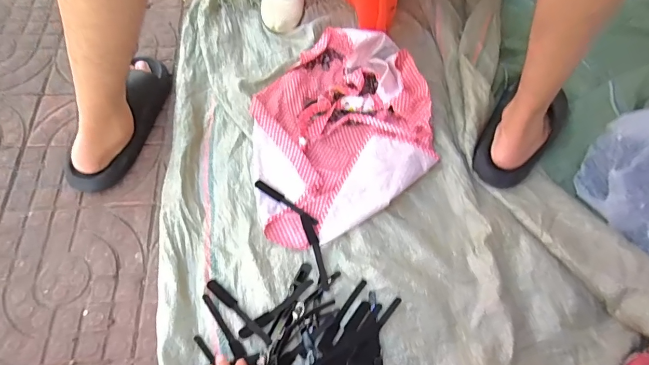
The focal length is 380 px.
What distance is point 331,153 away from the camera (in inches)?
28.72

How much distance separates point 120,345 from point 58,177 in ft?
1.099

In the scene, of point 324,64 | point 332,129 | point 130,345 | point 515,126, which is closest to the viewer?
point 130,345

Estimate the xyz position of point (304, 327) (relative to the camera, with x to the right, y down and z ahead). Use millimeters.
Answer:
(-30, 219, 577)

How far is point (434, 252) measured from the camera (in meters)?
0.648

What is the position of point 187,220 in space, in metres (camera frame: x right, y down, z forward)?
(-0.234, 0.065, 0.652)

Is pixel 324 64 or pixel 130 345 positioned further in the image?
pixel 324 64

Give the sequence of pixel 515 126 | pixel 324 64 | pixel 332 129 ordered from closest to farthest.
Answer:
pixel 515 126 → pixel 332 129 → pixel 324 64

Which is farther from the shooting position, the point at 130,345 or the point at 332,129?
the point at 332,129

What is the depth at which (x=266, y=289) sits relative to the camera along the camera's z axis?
603 millimetres

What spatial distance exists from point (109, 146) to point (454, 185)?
1.979ft

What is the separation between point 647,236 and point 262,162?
2.136ft

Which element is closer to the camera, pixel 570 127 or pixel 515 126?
pixel 515 126

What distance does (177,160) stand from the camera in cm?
68.3

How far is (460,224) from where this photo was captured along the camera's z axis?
0.675m

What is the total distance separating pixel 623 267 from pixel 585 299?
2.93 inches

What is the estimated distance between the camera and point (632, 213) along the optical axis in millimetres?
623

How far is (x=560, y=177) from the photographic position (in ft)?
2.420

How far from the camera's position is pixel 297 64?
819 mm

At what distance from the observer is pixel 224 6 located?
891mm

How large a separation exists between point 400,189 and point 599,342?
37.5cm

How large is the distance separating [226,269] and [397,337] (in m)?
0.289

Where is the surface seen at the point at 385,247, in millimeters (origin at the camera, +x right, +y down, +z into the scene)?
(104, 111, 650)
